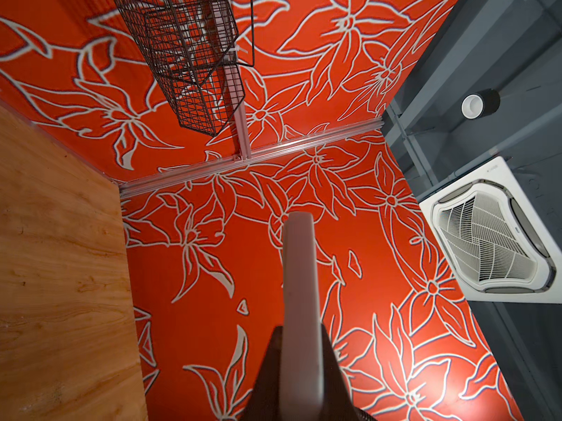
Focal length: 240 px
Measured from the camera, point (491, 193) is 164.5cm away.
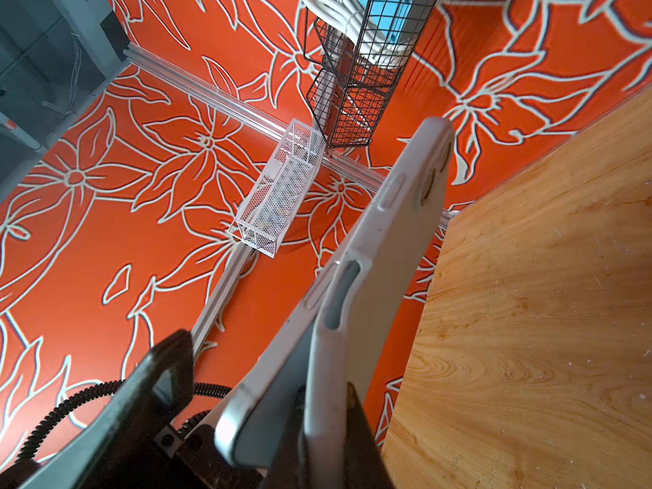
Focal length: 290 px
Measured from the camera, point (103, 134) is 70.6cm away.
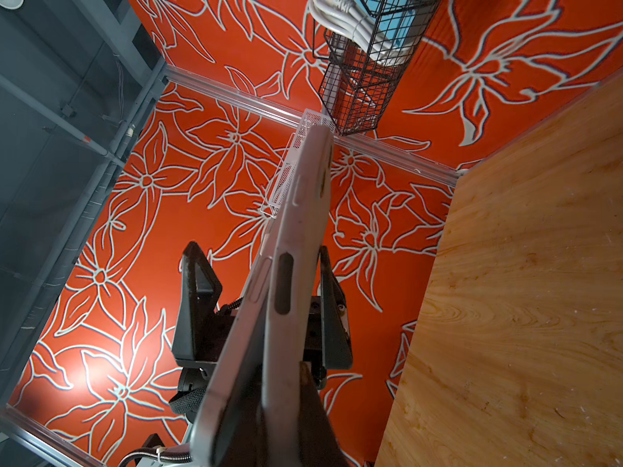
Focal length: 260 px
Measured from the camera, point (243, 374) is 8.0cm away.
